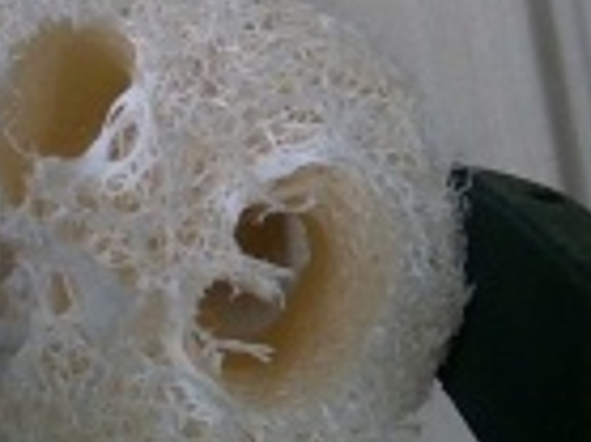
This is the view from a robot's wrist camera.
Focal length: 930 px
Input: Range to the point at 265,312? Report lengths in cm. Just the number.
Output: 9.1
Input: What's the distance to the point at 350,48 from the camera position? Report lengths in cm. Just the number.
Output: 9.0
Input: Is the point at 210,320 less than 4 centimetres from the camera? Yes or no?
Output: no
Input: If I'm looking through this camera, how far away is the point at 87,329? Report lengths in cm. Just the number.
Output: 8.1
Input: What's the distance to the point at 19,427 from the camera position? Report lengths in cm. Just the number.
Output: 8.1
